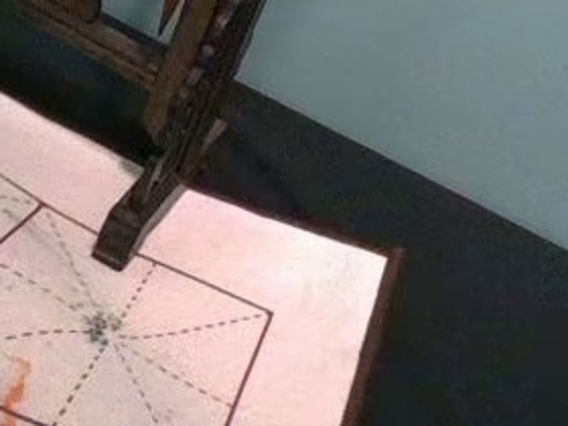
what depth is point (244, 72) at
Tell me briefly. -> Measured from the camera, point (244, 72) is 438 mm away.
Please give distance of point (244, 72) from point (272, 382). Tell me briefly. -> Point (244, 72) and point (272, 382) are 203 mm apart.
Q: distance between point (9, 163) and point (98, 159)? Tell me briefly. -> Taking depth into account, point (9, 163) and point (98, 159) are 39 mm apart.
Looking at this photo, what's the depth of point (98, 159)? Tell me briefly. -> Seen from the camera, point (98, 159) lies at a depth of 345 mm.
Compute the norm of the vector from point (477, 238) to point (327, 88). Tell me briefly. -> Taking depth into account, point (477, 238) and point (327, 88) are 112 mm apart.
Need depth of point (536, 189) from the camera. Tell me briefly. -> The estimated depth of point (536, 189) from the camera is 436 mm.
